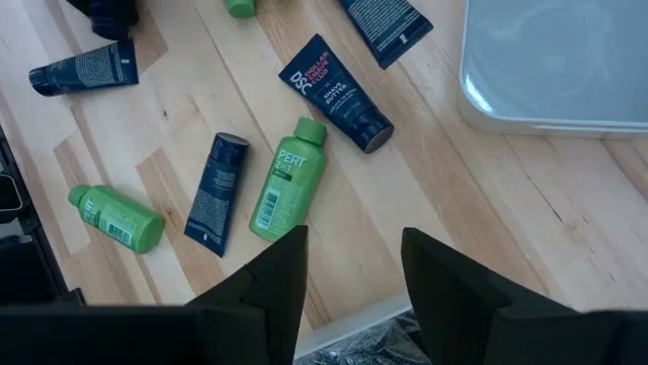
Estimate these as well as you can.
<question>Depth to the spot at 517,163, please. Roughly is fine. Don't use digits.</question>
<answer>Two hundred twenty-six millimetres</answer>
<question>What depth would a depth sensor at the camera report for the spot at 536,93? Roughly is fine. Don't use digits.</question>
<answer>Two hundred twenty-two millimetres</answer>
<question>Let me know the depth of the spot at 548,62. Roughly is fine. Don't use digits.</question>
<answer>Two hundred twenty millimetres</answer>
